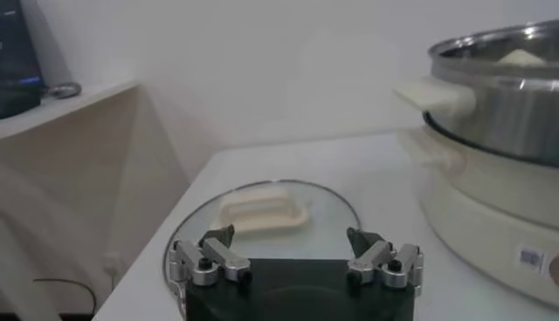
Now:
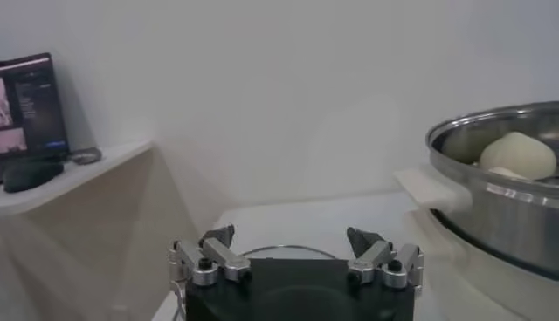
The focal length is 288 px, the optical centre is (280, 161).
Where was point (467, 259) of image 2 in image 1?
[464, 167]
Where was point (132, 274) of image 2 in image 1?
[122, 220]
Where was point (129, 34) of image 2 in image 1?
out of view
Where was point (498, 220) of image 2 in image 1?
[501, 116]
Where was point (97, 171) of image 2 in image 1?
[78, 104]
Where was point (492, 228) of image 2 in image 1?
[494, 127]
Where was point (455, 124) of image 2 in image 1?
[458, 44]
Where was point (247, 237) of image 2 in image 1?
[238, 175]
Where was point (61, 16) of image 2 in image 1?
out of view
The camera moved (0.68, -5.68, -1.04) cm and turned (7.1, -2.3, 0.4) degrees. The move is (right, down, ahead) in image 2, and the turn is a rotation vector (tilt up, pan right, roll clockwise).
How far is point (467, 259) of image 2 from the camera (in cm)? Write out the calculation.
Same point in image 1: (464, 167)
Lens distortion: small
With the camera's turn undone = (464, 167) rotated by (-7.1, 2.3, -0.4) degrees = (483, 202)
Shift in y = 202 - 259 = -57 px
Pixels from centre = 202 - 161 = 41 px
Depth = (focal length * move down - pixels from centre * move ahead) / shift = (288 * (-5.68) - 41 * (-1.04)) / (-57) = (-1635.84 - (-42.64)) / (-57) = -1593.2 / (-57) = 28.0 cm
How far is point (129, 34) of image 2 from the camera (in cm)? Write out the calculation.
Same point in image 1: out of view, so can't triangulate
Estimated depth ≈ 66.6 cm
